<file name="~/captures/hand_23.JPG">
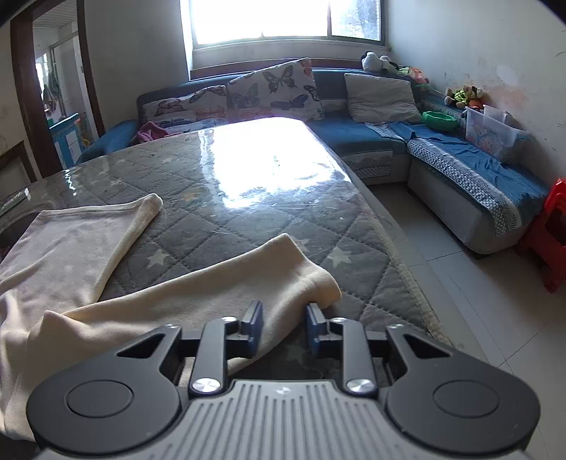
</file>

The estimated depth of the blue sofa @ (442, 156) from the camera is 1.17 m.
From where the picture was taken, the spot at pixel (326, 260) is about 0.21 m away.
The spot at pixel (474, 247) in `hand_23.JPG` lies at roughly 1.07 m from the camera.
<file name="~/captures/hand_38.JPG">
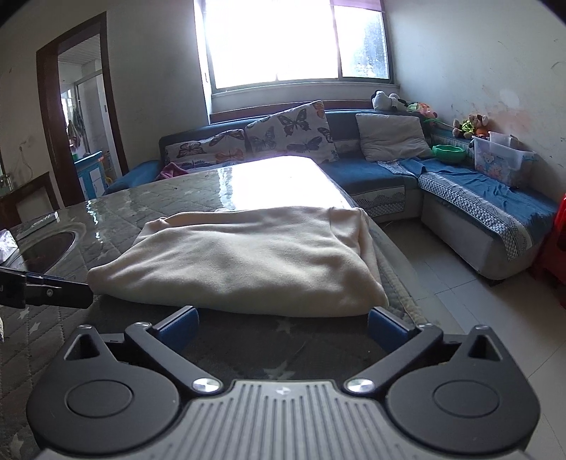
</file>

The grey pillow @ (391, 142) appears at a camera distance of 1.82 m.
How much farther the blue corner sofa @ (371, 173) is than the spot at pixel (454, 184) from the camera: 0.28 m.
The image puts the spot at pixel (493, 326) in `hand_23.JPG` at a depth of 0.80 m.
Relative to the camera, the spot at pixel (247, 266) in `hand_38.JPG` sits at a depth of 0.22 m.
